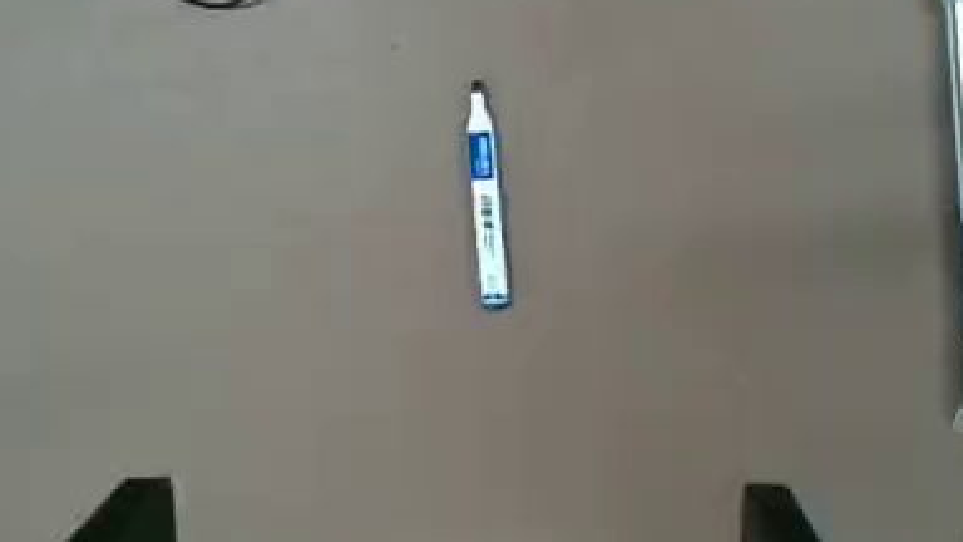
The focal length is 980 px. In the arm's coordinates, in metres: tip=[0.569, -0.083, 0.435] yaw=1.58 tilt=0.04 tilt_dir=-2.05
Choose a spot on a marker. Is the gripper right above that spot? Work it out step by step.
Marker: at (480, 129)
Spot straight below the gripper: (542, 189)
Gap right in the picture: about -0.037 m
Gap up in the picture: about 0.036 m
Picture right, in the arm's axes = (cos(yaw), sin(yaw)) = (cos(1.58), sin(1.58)) = (-0.009, 1.000)
Picture up, in the arm's axes = (-sin(yaw), cos(yaw)) = (-1.000, -0.009)
Move = gap right * picture right + gap up * picture up = -0.037 * (-0.009, 1.000) + 0.036 * (-1.000, -0.009) = (-0.036, -0.037) m
Goal = tip + move = (0.569, -0.083) + (-0.036, -0.037) = (0.533, -0.120) m
Distance to move = sqrt((-0.036)^2 + (-0.037)^2) = 0.052 m
Lined up (within 0.02 m)? 0.052 >= 0.02, so no
